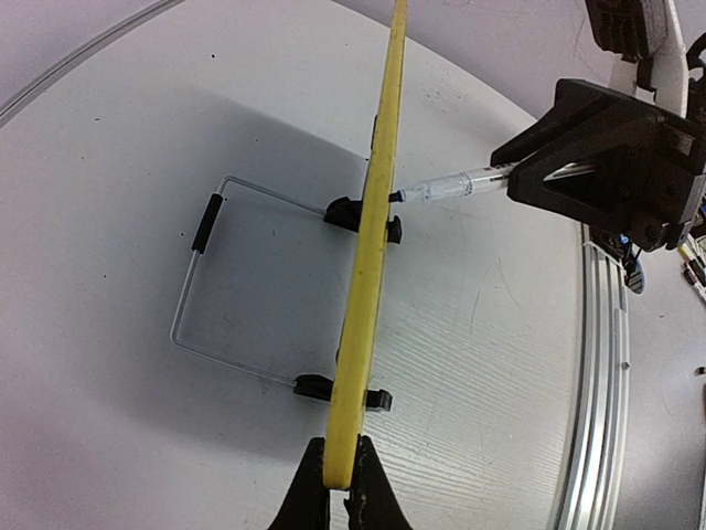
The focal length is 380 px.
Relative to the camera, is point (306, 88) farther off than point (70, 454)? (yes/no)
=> yes
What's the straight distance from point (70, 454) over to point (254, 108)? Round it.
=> 37 cm
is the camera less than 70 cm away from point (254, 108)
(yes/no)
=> yes
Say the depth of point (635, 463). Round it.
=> 32 cm
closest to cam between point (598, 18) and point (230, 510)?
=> point (598, 18)
